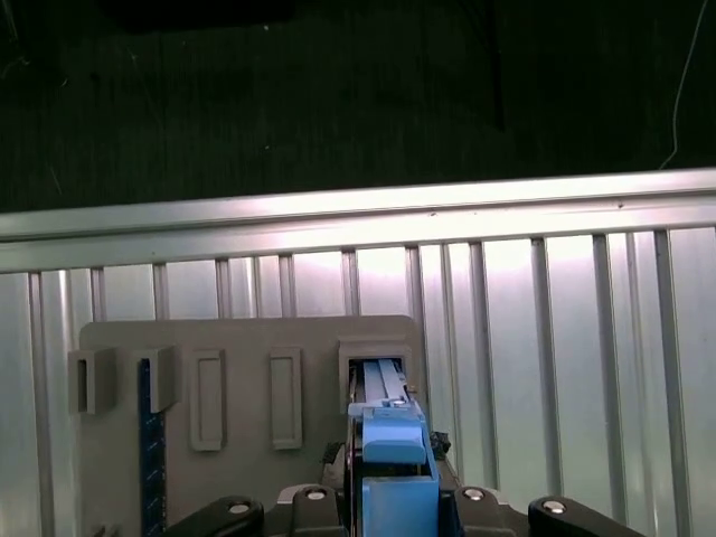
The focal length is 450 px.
### What distance is the spot at [521, 431] from the camera at?
28 centimetres

### Camera distance of the spot at [595, 425]?
28 centimetres

### Estimate the camera's range to the spot at [452, 301].
28 centimetres

### Check if the spot at [564, 414] is closer to camera than the spot at [385, 358].
No

